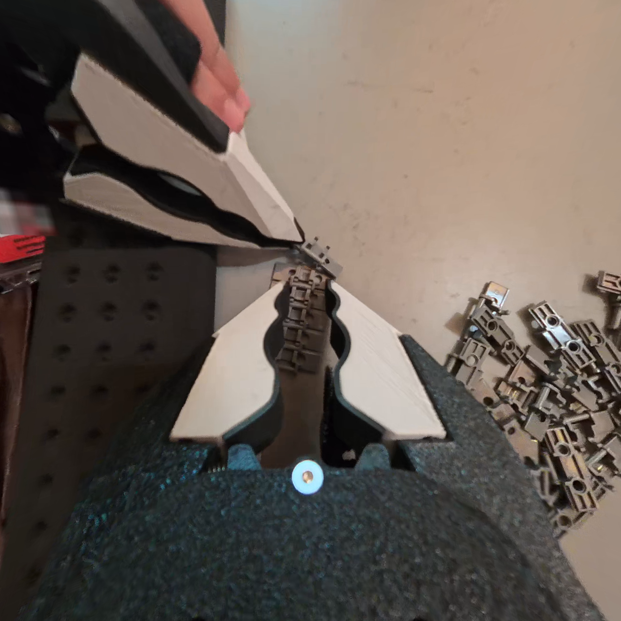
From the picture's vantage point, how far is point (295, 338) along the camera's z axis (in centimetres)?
15.5

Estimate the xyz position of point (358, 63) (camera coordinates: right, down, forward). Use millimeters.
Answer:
(33, -170, 179)

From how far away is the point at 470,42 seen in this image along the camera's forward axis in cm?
17.8

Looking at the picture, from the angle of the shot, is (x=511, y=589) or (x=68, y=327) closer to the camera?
(x=511, y=589)

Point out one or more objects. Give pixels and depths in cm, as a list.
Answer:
- dark studded baseplate [111, 336]: 13.8 cm
- single grey track link [317, 257]: 15.3 cm
- pale grey worktop [453, 134]: 16.9 cm

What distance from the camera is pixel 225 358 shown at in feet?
0.278

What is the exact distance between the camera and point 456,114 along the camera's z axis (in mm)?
171

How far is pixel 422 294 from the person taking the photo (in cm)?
15.5

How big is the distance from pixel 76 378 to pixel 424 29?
0.308 meters

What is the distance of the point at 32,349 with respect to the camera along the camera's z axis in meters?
0.138

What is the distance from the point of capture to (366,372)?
0.080 meters

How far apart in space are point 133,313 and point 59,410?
60 millimetres

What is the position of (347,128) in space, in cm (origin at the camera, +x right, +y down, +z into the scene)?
(2.4, -12.1, 17.3)

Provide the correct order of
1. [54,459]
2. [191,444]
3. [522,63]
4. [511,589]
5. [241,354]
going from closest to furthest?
[511,589]
[191,444]
[241,354]
[54,459]
[522,63]

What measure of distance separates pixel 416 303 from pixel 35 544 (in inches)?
8.95

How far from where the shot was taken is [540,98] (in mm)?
170

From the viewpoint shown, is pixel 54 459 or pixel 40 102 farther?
pixel 54 459

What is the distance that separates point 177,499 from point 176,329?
10.5cm
